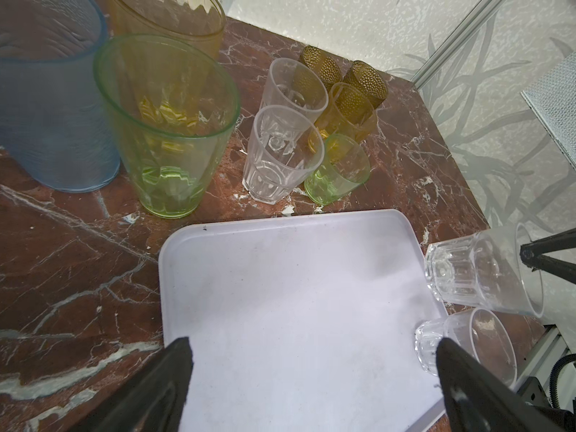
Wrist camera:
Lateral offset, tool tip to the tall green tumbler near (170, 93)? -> Just about 0.120 m to the left.
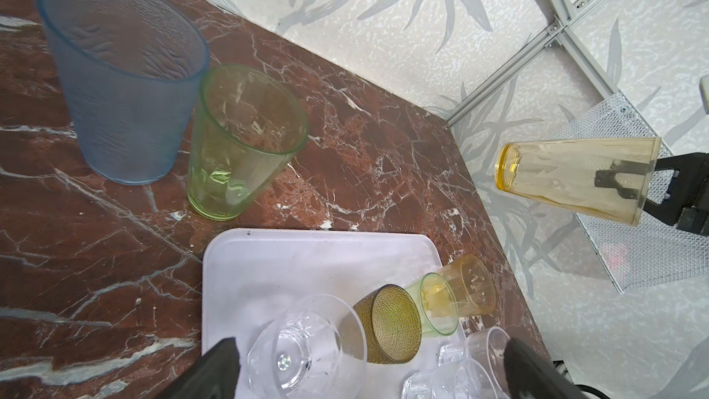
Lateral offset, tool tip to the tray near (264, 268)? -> Just about 0.122 m to the left.
